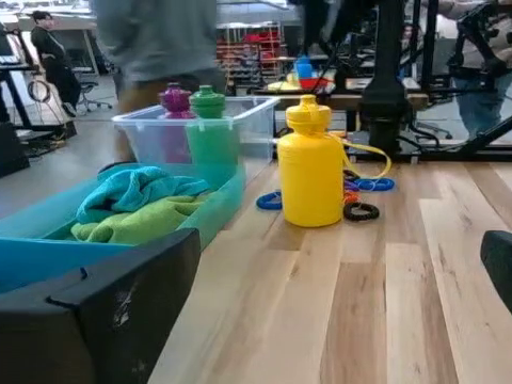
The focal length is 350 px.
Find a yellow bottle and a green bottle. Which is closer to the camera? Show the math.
Yellow bottle: pixel (309, 150), depth ≈ 44.8 cm
Green bottle: pixel (212, 134), depth ≈ 57.5 cm
Comparison: 44.8 < 57.5
Closer to the camera: yellow bottle
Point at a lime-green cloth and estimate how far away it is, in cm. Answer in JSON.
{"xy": [132, 228], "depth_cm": 39.6}
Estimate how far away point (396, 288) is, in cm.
37.1
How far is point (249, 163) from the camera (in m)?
0.658
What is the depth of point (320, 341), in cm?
31.0
